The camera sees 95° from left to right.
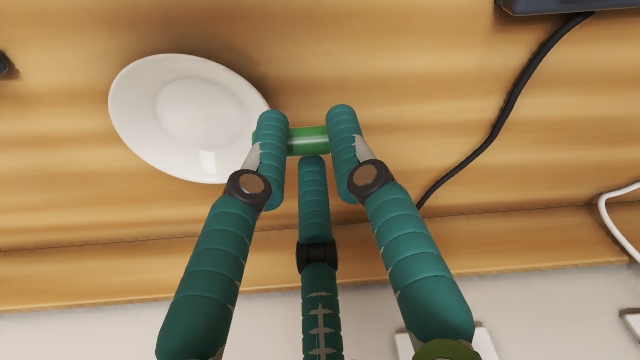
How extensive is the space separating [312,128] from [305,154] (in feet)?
0.041

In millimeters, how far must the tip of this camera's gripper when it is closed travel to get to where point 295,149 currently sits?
9

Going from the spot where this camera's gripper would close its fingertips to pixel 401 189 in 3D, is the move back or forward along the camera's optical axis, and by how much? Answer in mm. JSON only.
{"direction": "back", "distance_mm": 46}

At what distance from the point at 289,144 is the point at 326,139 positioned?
17 mm

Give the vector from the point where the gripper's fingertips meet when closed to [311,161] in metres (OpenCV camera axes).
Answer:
(0.001, 0.004, 0.011)

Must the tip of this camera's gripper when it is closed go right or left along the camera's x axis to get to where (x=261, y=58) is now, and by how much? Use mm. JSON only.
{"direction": "left", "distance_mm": 34}

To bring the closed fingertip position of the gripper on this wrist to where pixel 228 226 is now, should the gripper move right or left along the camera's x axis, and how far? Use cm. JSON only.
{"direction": "left", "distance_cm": 1.9}

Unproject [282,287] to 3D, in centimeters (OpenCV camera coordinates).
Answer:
(-3.8, 10.8, 29.5)

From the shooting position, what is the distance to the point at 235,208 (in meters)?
0.082

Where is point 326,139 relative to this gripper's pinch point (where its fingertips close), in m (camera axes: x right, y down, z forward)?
(0.008, -0.006, 0.005)

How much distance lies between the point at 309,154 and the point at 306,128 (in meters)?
0.012

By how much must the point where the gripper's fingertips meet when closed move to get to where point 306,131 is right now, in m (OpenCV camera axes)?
(-0.002, -0.010, 0.006)

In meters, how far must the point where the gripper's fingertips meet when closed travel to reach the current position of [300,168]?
0.014

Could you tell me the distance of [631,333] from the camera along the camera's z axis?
263mm

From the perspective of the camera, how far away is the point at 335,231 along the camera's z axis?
33.4 centimetres

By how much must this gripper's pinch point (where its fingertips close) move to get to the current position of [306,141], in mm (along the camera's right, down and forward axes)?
(-2, -5, 5)

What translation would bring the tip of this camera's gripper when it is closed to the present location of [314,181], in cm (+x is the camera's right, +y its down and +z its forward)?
(0.2, 1.4, 0.2)

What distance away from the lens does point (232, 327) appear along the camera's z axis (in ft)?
0.929

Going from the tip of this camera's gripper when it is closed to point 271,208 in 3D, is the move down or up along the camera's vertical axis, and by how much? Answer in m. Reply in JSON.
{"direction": "down", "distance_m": 0.023}

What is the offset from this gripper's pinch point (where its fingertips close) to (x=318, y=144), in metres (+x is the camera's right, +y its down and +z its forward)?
(0.004, -0.003, 0.006)
